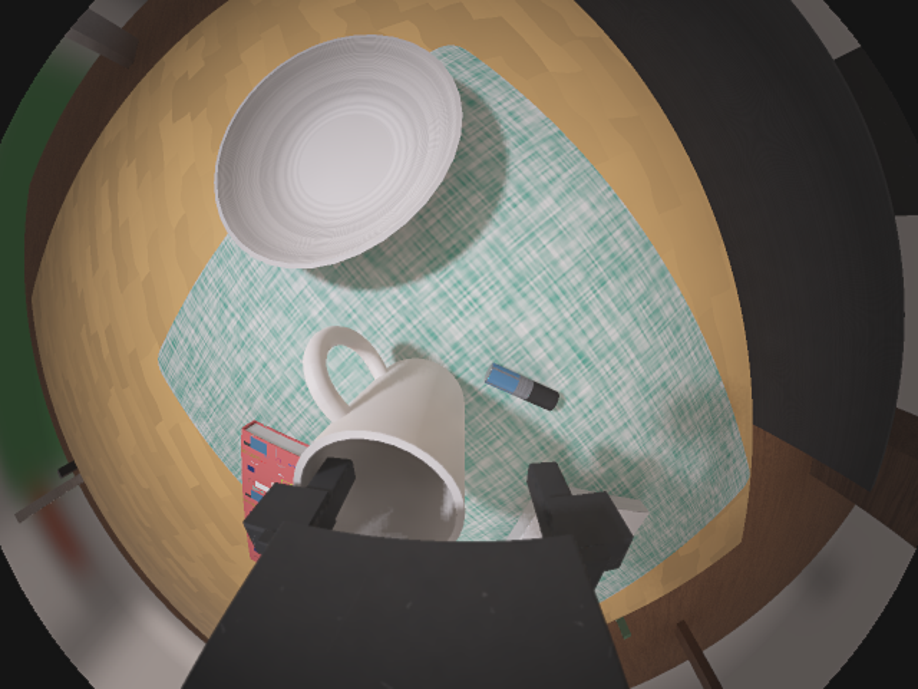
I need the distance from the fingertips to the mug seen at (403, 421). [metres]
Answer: around 0.029 meters
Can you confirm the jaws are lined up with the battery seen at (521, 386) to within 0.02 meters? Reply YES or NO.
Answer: NO
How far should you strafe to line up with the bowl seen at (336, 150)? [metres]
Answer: left: 0.080 meters
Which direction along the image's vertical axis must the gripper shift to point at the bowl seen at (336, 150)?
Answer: up
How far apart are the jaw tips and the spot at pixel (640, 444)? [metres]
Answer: around 0.186 meters
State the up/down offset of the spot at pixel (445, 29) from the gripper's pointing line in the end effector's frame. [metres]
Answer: up: 0.295 meters
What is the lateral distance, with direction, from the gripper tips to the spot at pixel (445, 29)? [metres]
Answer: left: 0.005 meters
